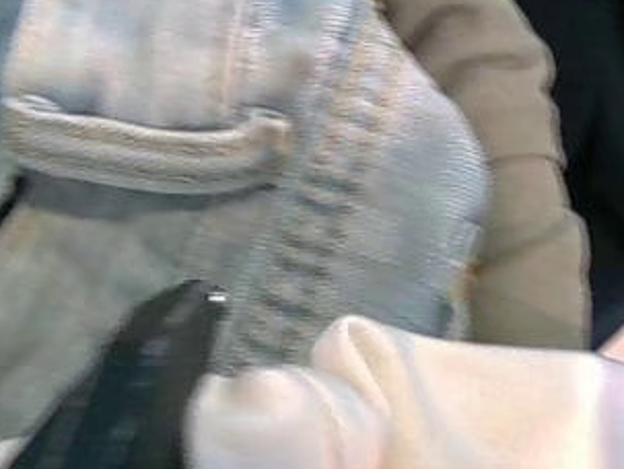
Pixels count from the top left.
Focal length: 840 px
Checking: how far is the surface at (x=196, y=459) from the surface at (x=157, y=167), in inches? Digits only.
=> 3.7
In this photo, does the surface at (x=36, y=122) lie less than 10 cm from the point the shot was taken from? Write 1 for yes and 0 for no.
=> 0
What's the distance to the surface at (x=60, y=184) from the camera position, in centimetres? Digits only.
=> 17.3
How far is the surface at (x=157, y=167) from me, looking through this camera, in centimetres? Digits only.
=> 16.8
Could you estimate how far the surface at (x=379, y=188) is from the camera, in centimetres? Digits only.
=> 15.9
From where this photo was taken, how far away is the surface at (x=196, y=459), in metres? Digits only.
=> 0.084
